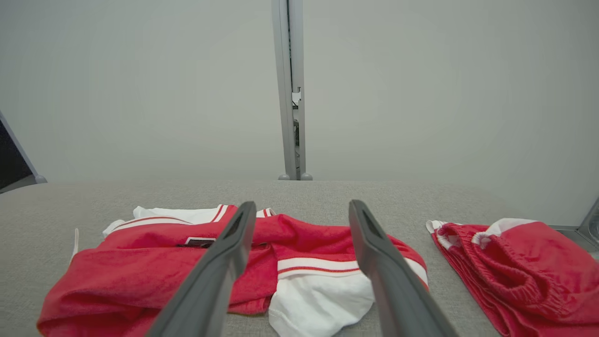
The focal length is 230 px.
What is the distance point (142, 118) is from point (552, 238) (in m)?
0.939

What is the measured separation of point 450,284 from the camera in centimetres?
23.0

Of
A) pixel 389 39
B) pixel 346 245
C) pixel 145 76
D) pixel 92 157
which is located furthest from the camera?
pixel 92 157

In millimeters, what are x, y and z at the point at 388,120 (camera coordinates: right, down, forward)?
(252, -187, 649)

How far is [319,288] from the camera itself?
0.620ft

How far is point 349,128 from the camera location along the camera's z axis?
67.4cm

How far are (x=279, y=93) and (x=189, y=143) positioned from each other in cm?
33.4

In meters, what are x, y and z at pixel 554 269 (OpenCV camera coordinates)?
(0.236, 0.076, 0.200)

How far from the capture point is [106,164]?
806 mm

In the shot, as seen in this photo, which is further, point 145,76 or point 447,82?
point 145,76

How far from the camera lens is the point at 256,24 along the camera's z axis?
561 mm

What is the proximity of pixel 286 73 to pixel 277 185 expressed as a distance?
1.159 ft

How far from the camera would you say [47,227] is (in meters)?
0.333

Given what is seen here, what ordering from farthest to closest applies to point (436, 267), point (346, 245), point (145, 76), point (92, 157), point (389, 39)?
point (92, 157) > point (145, 76) > point (389, 39) > point (436, 267) > point (346, 245)

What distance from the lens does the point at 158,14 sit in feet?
1.861

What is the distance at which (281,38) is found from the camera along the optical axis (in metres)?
0.576

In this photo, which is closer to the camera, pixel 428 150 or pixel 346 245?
pixel 346 245

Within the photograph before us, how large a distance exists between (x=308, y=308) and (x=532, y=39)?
0.774 meters

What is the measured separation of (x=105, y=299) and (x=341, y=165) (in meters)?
0.652

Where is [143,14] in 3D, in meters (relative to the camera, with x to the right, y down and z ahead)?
(-0.397, -0.442, 0.569)

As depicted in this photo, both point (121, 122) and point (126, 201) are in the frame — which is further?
point (121, 122)

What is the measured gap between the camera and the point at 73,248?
28.8cm

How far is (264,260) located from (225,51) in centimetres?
58.9
